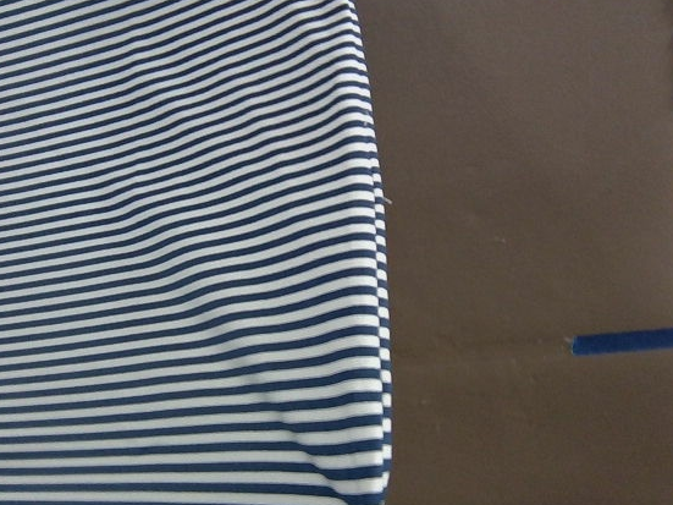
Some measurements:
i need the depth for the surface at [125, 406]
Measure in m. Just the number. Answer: 0.220
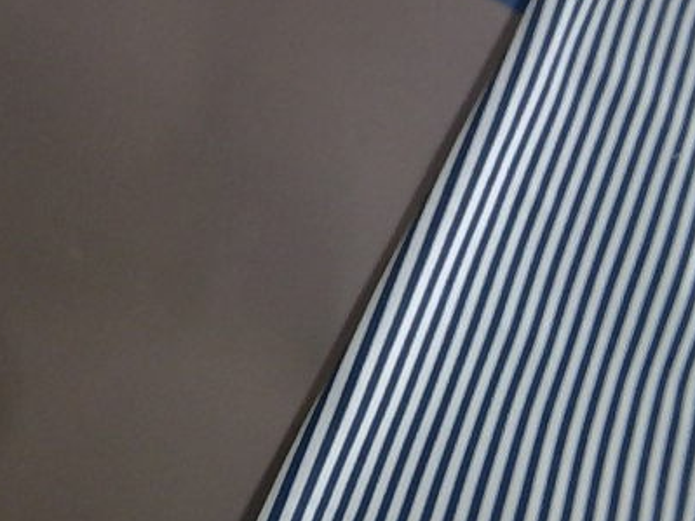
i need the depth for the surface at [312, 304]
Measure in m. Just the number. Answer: 0.231
